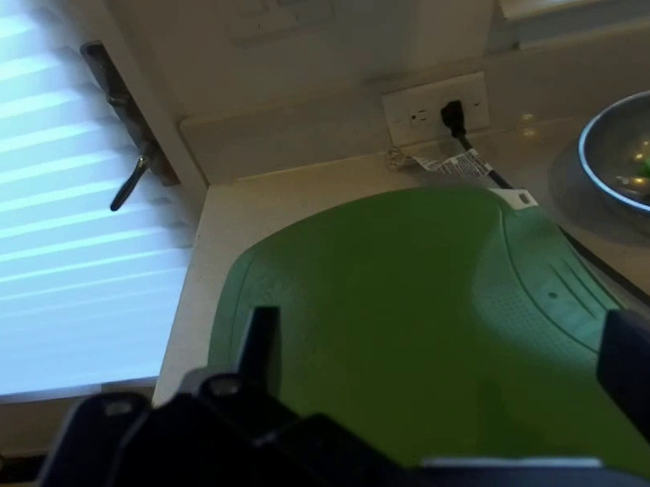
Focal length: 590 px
- How far away from the viewer does the spot at [234, 103] sit?
- 30.1 inches
- Judging from the image, how far is the spot at [487, 2] from the spot at [50, 271]?
- 33.0 inches
- How far into the scene is the spot at [26, 409], counting from the camera?
- 57.2 inches
- Depth estimate for the spot at [487, 2], please.
- 25.4 inches
- How far is the spot at [50, 271] from where the picture was taken?
- 41.5 inches
- Depth reading at the spot at [81, 388]?
- 52.7 inches
